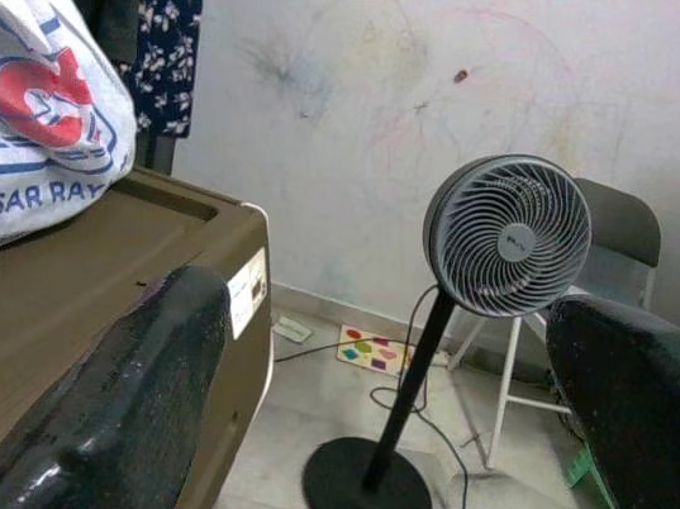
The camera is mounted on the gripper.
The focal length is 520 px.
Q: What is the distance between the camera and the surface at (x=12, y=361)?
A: That's 24.9 centimeters.
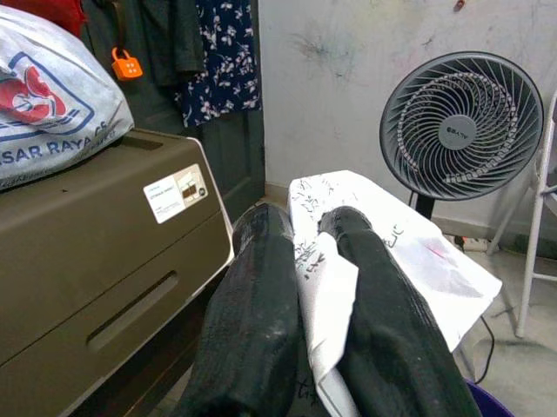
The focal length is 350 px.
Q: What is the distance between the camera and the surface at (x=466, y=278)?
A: That's 9.1 centimeters.
